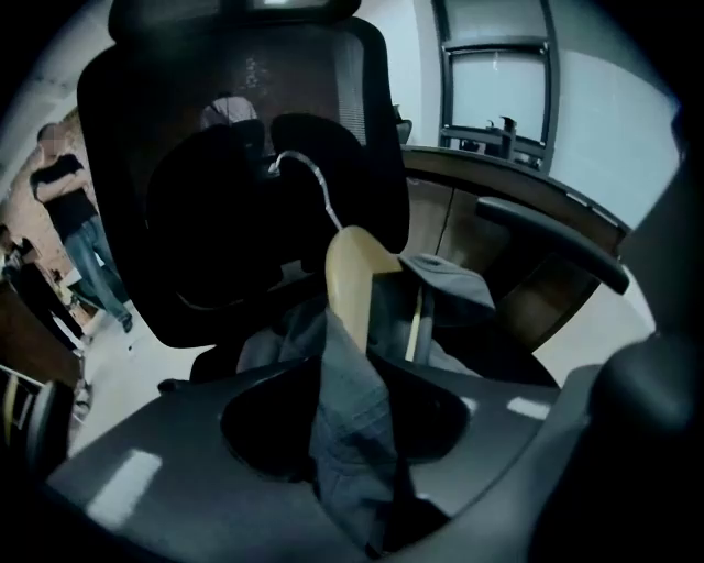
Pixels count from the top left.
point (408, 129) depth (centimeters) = 105.2
